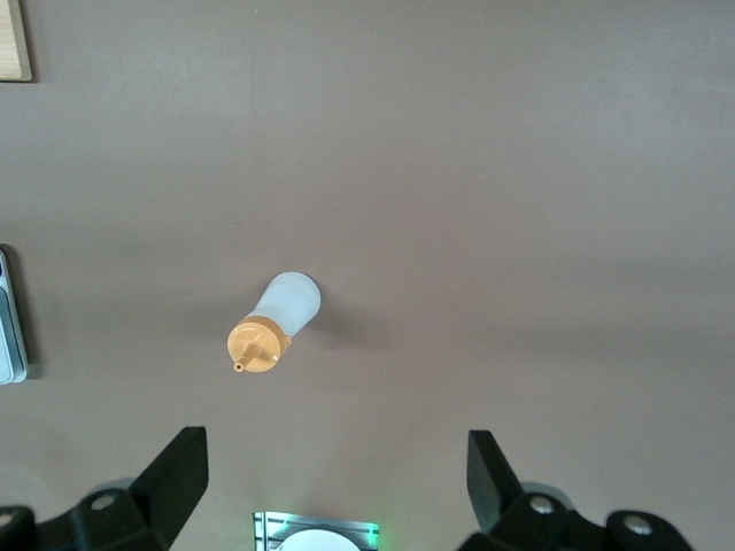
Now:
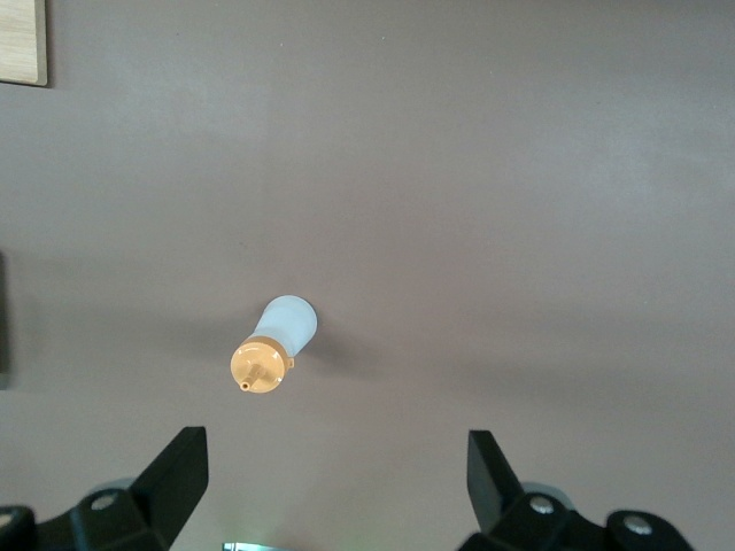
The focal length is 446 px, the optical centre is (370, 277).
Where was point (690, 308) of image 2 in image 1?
[718, 255]
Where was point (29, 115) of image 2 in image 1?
[20, 112]
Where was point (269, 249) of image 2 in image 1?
[266, 227]
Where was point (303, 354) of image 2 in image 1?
[309, 329]
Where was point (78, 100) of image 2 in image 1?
[64, 92]
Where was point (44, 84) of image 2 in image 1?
[28, 79]
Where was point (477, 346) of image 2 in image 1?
[486, 310]
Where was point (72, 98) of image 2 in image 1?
[58, 90]
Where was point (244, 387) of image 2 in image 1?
[237, 368]
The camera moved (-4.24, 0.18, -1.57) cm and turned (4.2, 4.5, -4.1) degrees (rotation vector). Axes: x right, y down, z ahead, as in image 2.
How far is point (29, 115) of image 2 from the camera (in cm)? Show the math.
Match in image 1: (20, 112)
Lens distortion: small
With the camera's turn undone = (20, 112) rotated by (-4.2, -4.5, 4.1) degrees = (-17, 112)
Disparity in x = -17 - 29 = -46 px
Pixels from centre = -17 - 370 = -387 px
Depth = (focal length * move right - pixels from centre * move ahead) / disparity = (446 * (-4.24) - (-387) * (-1.57)) / (-46) = (-1891.04 - 607.59) / (-46) = -2498.63 / (-46) = 54.3 cm
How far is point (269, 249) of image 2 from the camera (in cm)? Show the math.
Match in image 1: (266, 227)
Lens distortion: small
With the camera's turn undone = (266, 227) rotated by (-4.2, -4.5, 4.1) degrees = (232, 250)
Disparity in x = 232 - 269 = -37 px
Pixels from centre = 232 - 370 = -138 px
Depth = (focal length * move right - pixels from centre * move ahead) / disparity = (446 * (-4.24) - (-138) * (-1.57)) / (-37) = (-1891.04 - 216.66) / (-37) = -2107.7 / (-37) = 57.0 cm
